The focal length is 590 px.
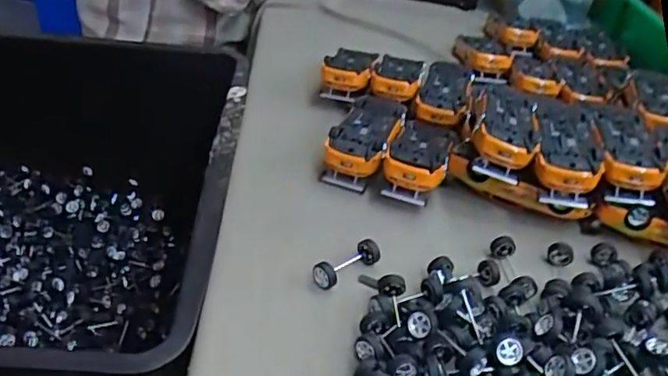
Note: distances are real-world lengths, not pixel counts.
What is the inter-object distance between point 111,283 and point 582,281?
0.521 metres

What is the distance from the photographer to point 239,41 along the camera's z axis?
867 mm

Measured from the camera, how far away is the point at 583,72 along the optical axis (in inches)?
27.19

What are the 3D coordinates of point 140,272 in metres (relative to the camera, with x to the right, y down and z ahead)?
(-0.241, 0.105, 0.733)

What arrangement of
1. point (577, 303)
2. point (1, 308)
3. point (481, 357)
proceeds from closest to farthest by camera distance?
point (481, 357) < point (577, 303) < point (1, 308)

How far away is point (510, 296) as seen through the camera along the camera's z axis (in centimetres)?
43.1

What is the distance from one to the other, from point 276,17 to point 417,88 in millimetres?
266

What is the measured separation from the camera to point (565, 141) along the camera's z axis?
1.635 feet

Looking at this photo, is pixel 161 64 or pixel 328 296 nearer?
pixel 328 296

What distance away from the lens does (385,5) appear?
33.82 inches

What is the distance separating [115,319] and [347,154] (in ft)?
1.122

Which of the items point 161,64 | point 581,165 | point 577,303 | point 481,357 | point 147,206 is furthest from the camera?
point 147,206

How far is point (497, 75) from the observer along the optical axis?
690 millimetres

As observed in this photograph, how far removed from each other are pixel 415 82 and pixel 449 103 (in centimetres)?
4.1

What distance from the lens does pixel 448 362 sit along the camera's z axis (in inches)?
15.33

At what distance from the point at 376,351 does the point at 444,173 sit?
18.5 cm

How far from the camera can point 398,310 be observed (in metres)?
0.410

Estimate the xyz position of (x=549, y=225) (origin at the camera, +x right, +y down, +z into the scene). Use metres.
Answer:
(0.187, 0.032, 0.509)

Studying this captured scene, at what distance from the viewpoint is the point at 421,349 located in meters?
0.383

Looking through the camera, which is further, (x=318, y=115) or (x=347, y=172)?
(x=318, y=115)

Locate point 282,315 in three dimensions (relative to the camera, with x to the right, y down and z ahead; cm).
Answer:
(-3.5, 8.8, 40.5)

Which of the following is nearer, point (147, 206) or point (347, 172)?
point (347, 172)

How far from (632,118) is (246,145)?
0.363 metres
